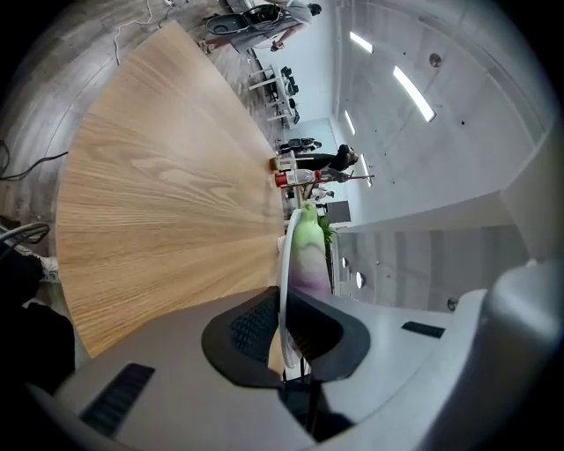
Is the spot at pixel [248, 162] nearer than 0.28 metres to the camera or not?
no

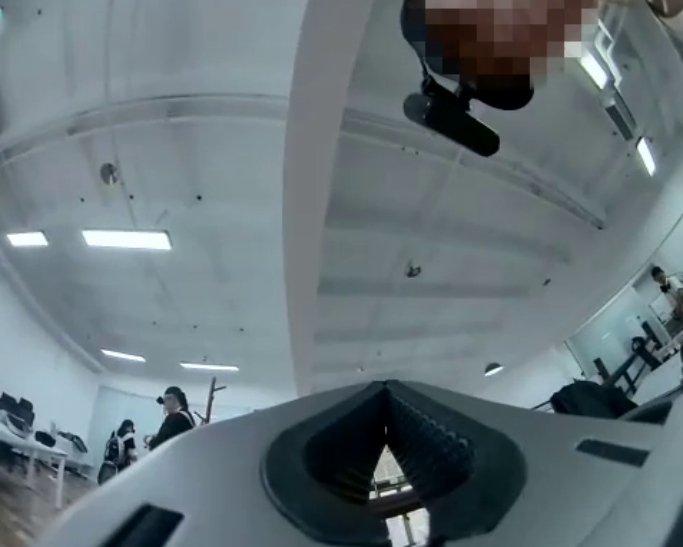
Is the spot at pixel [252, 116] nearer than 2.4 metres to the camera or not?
yes

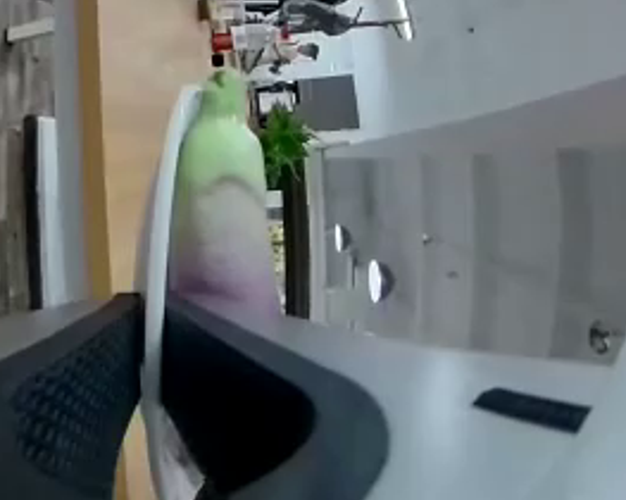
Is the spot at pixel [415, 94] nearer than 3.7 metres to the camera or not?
no

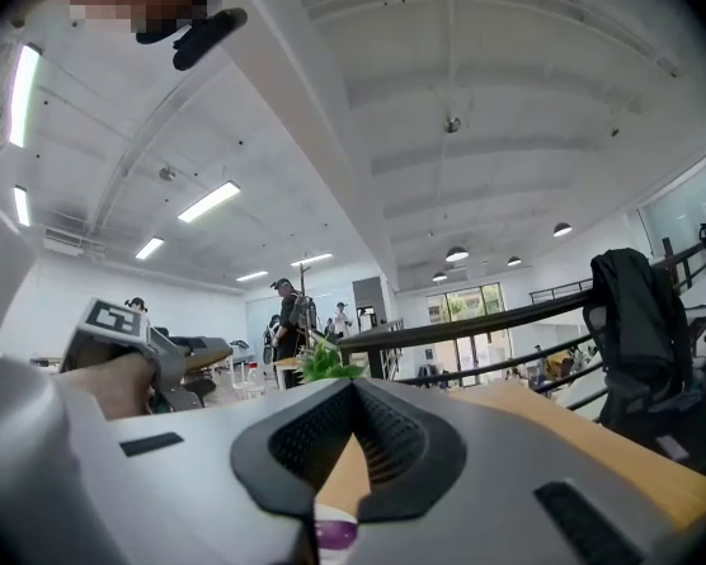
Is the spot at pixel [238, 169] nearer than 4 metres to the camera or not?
yes

